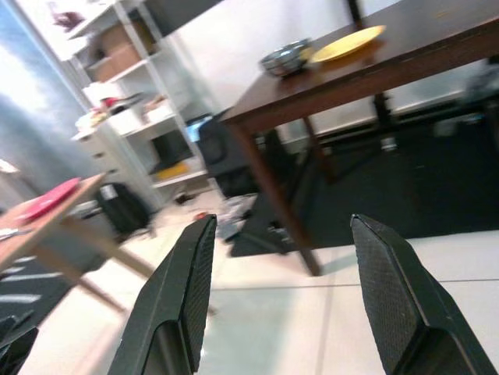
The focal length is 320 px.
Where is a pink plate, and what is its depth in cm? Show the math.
Pixel: (45, 202)
Opposite edges: (20, 219), (80, 180)
Size in the image = √((80 − 20)² + (219 − 180)²) = 72 px
Real size ≈ 20.0 cm
Distance = focal length × real size ÷ size in the image = 320 × 20.0 ÷ 72 = 88.9 cm
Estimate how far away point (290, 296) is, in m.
1.04
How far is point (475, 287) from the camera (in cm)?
79.8
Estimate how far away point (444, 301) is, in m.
0.07
